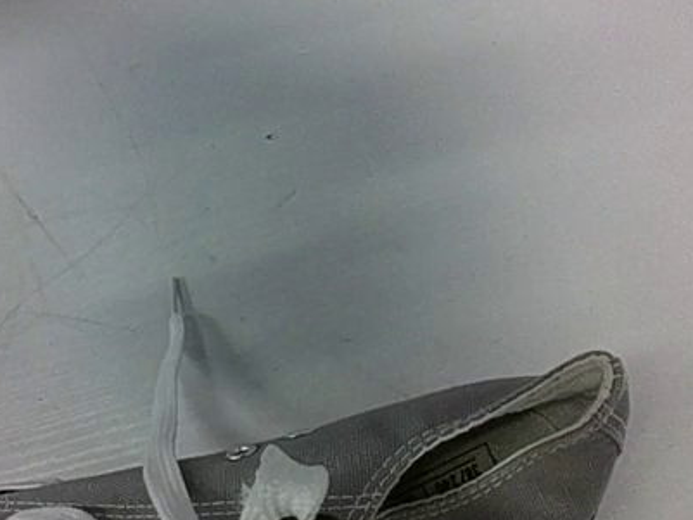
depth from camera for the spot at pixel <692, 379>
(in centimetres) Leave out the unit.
21.1
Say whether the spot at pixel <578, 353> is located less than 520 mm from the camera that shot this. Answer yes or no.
yes
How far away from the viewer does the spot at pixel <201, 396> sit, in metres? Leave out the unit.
0.210
